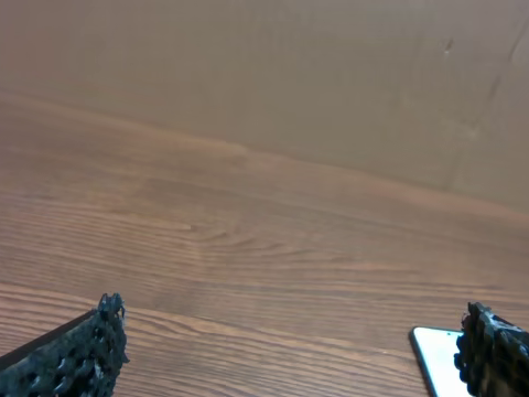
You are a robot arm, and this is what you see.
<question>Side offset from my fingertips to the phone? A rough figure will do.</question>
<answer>122 millimetres right.</answer>
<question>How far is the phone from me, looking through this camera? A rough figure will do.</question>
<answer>316 millimetres.</answer>
